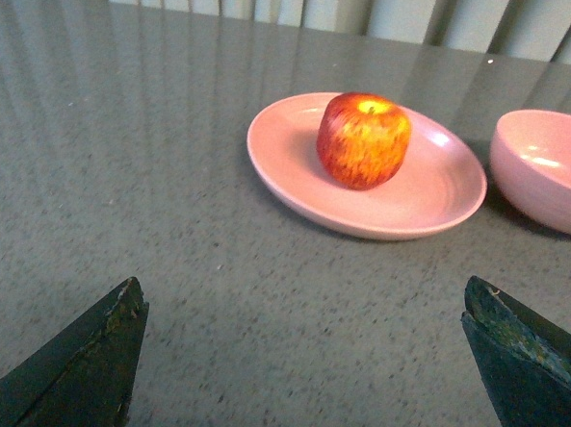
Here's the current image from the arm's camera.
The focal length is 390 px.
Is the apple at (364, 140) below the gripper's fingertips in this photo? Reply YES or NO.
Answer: NO.
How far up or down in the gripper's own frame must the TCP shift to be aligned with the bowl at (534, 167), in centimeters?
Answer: Move 4.2cm down.
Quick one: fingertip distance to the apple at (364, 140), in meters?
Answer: Roughly 0.191m.
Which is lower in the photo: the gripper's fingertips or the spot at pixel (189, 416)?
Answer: In the photo, the spot at pixel (189, 416) appears lower than the gripper's fingertips.
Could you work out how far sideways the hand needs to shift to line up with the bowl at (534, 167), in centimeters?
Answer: Probably 18.1cm right.
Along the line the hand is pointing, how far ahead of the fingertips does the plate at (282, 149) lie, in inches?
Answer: 9.5in from the fingertips.
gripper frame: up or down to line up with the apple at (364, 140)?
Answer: Go down.
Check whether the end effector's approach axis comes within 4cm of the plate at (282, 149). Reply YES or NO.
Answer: NO
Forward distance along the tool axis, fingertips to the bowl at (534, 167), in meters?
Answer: The bowl at (534, 167): 0.163m.
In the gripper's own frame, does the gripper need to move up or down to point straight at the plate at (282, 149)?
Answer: Move down.
